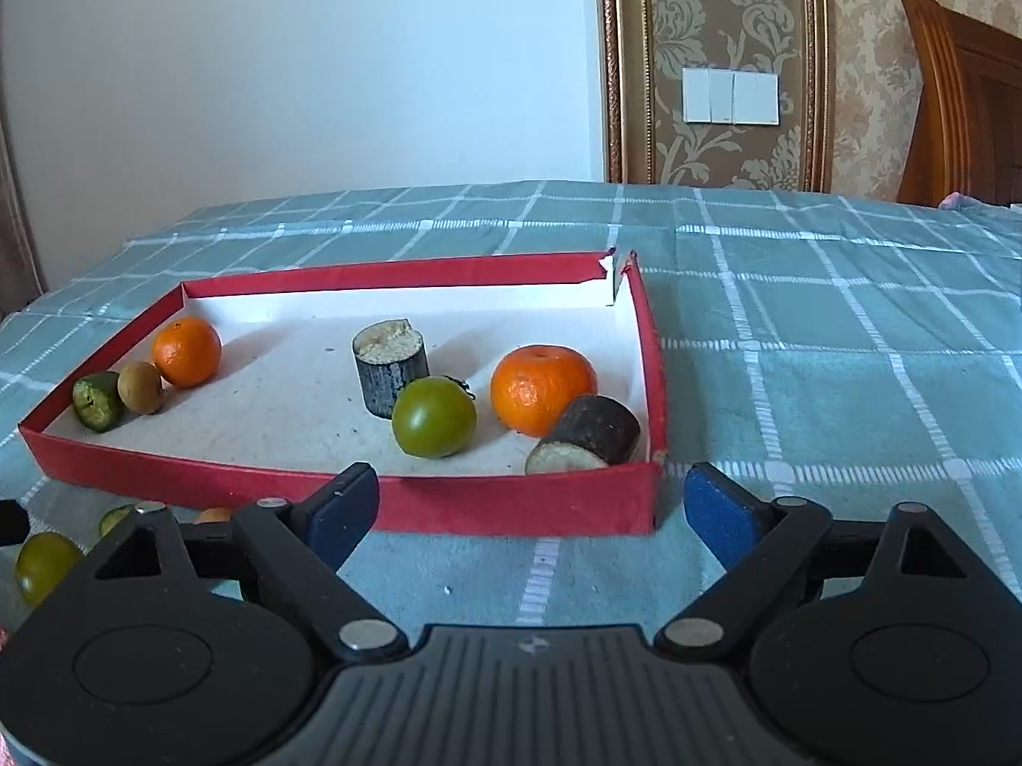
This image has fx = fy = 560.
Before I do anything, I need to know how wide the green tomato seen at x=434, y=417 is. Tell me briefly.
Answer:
Probably around 3.5 cm.
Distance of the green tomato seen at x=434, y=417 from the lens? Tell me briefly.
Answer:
The green tomato seen at x=434, y=417 sits about 21.6 cm away.
